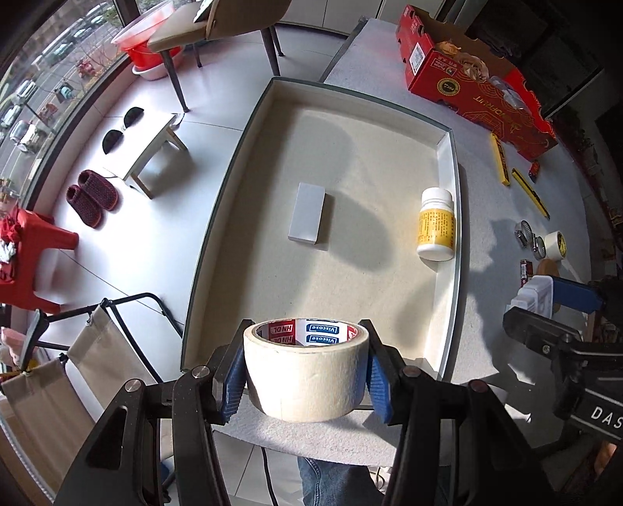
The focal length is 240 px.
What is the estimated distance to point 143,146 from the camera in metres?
0.551

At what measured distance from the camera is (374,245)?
19.7cm

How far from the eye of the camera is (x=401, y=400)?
66mm

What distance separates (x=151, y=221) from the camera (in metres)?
0.692

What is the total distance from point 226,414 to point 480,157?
0.374 m

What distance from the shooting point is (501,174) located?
236mm

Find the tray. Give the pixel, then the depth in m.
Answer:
(233,164), 0.167 m

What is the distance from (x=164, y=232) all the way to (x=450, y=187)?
2.577 ft

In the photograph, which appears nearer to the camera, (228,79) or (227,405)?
(227,405)

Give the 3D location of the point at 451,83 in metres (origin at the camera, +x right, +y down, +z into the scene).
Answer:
(0.191, -0.237, 0.202)

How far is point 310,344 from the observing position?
0.112 m

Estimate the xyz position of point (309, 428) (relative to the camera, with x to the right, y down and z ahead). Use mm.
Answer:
(3, 138, 168)

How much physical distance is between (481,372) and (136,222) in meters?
0.972

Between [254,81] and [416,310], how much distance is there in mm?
1124

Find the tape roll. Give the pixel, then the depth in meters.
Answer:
(306, 373), 0.068 meters

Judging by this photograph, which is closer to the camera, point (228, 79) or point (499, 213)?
point (499, 213)

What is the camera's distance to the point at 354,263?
0.193m

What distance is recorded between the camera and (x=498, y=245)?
21.8 centimetres

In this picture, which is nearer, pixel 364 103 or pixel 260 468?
pixel 364 103
